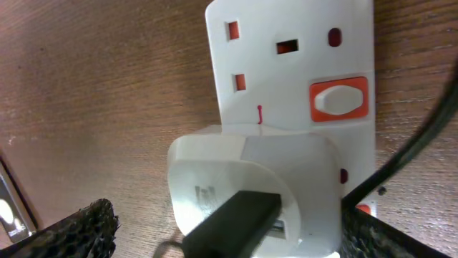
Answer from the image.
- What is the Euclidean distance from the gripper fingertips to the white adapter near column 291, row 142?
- 41 millimetres
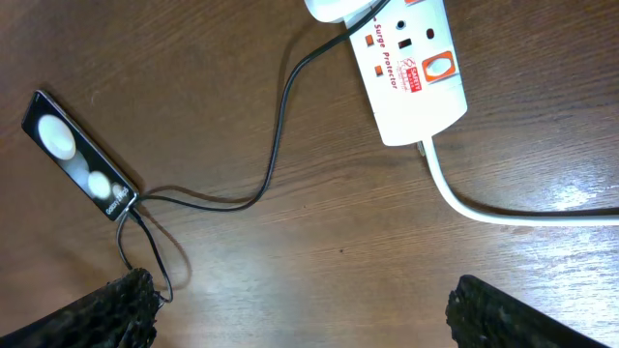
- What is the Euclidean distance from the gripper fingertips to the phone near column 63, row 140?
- 412 millimetres
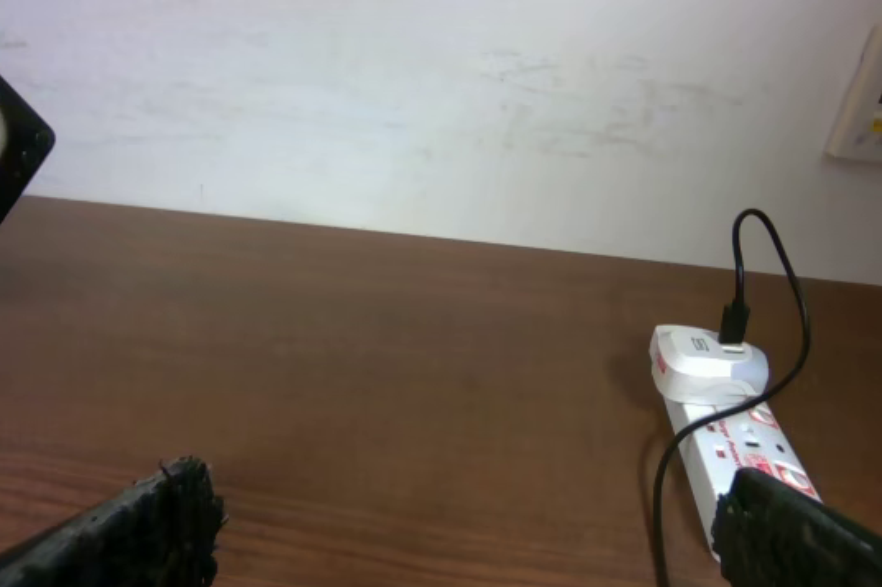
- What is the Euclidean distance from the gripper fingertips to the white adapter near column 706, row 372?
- 292 millimetres
